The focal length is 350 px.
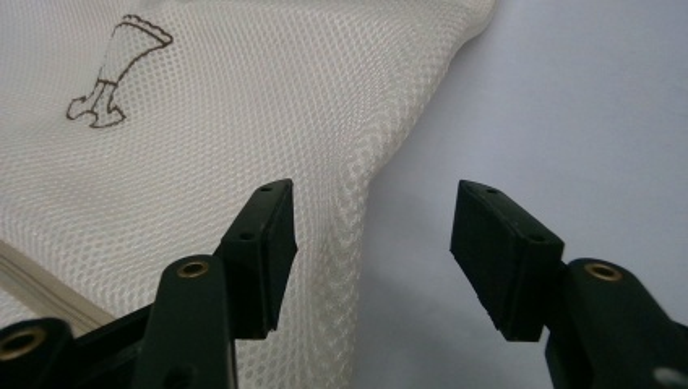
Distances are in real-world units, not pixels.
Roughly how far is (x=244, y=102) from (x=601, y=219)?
173 mm

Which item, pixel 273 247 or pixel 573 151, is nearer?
pixel 273 247

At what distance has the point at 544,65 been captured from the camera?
193 mm

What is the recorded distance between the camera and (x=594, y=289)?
0.203ft

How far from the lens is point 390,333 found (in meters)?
0.13

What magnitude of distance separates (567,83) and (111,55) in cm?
26.9

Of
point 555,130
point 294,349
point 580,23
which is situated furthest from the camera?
point 580,23

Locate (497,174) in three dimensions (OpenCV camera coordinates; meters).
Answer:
(0.069, -0.009, 0.158)

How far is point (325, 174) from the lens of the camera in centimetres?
14.9

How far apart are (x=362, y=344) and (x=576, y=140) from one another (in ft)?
0.45

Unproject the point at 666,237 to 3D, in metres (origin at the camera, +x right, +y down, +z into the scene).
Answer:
(0.125, 0.017, 0.136)

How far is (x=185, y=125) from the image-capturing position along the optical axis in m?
0.18

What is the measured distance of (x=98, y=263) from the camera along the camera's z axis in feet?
0.45

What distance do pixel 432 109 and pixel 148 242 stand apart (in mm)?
147

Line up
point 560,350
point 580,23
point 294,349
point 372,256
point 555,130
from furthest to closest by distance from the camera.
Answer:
point 580,23 → point 555,130 → point 372,256 → point 294,349 → point 560,350

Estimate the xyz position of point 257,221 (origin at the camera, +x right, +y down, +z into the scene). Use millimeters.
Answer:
(-19, 6, 78)

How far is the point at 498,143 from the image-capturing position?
167 millimetres

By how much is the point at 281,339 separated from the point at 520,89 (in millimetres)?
169

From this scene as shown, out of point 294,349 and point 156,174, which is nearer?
point 294,349

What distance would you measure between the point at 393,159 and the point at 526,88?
85mm

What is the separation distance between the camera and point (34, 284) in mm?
135

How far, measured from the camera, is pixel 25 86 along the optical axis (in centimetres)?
22.4

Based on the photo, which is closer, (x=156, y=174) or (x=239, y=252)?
(x=239, y=252)
